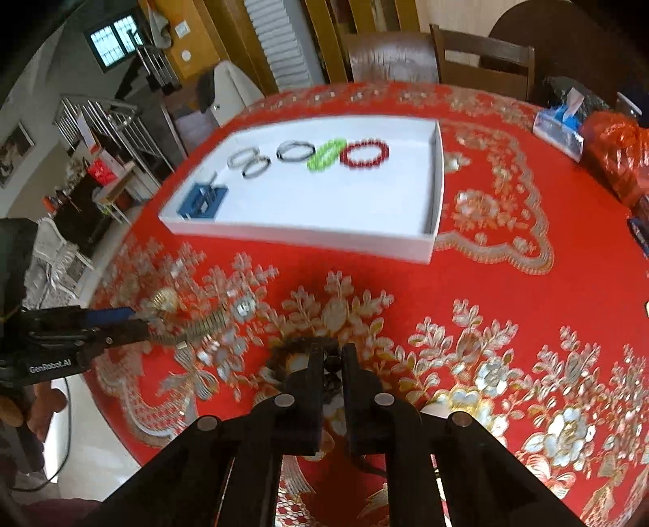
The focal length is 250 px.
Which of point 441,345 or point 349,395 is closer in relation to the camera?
point 349,395

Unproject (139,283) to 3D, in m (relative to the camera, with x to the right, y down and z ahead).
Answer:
(-0.258, -0.006, 0.274)

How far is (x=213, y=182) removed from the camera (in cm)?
34.1

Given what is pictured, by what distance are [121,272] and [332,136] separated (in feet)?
1.30

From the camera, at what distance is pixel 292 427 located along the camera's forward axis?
71 millimetres

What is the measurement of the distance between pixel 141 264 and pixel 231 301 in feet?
0.68

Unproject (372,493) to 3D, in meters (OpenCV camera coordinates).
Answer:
(0.030, 0.134, 0.120)

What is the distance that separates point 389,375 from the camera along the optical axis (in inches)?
6.24

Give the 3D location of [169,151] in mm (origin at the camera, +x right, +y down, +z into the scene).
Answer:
(-1485, -1278, 1751)

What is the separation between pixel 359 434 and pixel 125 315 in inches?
8.91

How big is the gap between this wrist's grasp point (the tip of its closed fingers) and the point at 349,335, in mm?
52

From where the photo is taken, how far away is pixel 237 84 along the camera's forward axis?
66.2 cm

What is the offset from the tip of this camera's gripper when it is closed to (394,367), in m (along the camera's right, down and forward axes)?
(0.044, 0.018, 0.031)

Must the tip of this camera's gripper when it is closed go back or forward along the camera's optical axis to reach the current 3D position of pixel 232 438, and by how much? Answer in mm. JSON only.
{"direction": "back", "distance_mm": 64}

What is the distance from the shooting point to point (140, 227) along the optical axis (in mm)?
356

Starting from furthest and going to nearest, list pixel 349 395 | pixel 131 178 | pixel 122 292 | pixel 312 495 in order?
pixel 131 178, pixel 122 292, pixel 312 495, pixel 349 395

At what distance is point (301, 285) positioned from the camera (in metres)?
0.21

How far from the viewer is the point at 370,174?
259 mm

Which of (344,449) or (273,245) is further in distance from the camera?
(273,245)

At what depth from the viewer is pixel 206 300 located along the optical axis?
227mm

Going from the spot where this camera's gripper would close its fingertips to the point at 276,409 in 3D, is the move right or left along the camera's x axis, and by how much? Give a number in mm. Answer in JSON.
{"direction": "left", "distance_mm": 18}

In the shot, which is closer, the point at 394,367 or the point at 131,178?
the point at 394,367

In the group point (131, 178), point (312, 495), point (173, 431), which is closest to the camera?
point (312, 495)

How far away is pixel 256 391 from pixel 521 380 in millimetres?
196

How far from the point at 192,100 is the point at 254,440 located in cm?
119.0

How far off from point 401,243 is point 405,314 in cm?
5.3

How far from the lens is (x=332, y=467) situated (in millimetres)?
135
